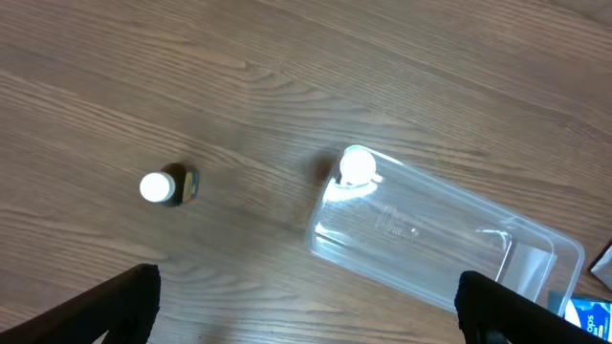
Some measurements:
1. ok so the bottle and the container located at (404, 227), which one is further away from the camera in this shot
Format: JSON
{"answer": "container"}
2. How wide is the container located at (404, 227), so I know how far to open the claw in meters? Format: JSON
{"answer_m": 0.17}
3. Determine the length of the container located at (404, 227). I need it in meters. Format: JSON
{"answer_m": 0.40}
